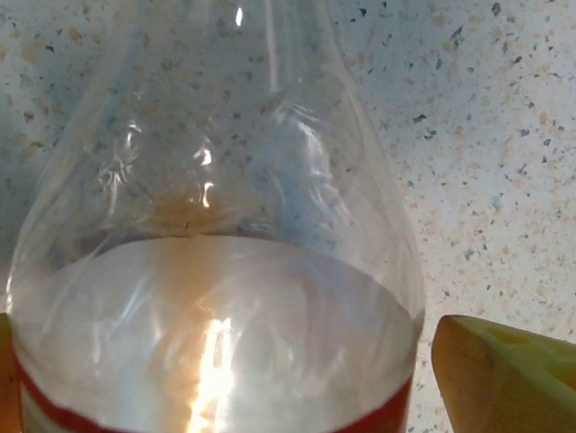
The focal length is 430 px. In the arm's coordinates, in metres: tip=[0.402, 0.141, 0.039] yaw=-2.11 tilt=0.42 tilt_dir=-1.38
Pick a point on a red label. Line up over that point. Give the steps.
Red label: at (50, 425)
Where the gripper would land: (215, 302)
Gap right in the image ≈ -0.040 m
Gap up in the image ≈ -0.016 m
Image right, in the arm's axes = (cos(yaw), sin(yaw)) = (cos(-2.11), sin(-2.11)) = (-0.513, -0.858)
Image up, in the arm's axes = (-sin(yaw), cos(yaw)) = (0.858, -0.513)
Move = gap right × image right + gap up × image up = -0.040 × (-0.513, -0.858) + (-0.016) × (0.858, -0.513) = (0.007, 0.043) m
Target = tip + move = (0.402, 0.141) + (0.007, 0.043) = (0.409, 0.184) m
Length of the move = √(0.007² + 0.043²) = 0.044 m
Lined up already (within 0.02 m)? 0.044 ≥ 0.02, so no
